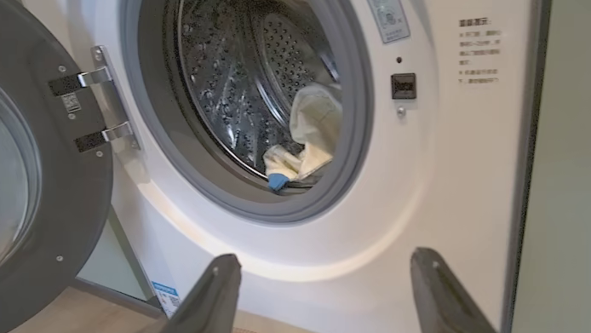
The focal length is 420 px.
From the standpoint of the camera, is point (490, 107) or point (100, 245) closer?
point (490, 107)

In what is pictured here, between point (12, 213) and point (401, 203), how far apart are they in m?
0.456

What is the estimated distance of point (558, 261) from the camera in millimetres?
323

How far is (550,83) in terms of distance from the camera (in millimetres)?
277

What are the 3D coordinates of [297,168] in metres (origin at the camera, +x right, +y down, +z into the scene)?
(0.002, 0.004, 0.567)

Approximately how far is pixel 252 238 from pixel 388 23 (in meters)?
0.328

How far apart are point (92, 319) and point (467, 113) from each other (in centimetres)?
92.0

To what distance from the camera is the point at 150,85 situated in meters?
0.529

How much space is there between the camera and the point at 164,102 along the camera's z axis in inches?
21.59

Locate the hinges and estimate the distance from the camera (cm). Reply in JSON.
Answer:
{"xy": [114, 101], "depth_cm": 54.8}

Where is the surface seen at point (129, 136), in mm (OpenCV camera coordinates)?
(-225, -38, 580)

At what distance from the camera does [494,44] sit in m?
0.285

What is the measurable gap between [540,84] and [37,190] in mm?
533

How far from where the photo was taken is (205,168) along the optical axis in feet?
1.827

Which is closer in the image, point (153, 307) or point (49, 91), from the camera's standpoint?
point (49, 91)

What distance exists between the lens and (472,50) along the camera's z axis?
0.294m

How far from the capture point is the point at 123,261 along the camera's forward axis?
0.752 metres

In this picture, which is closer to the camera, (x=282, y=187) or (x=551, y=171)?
(x=551, y=171)
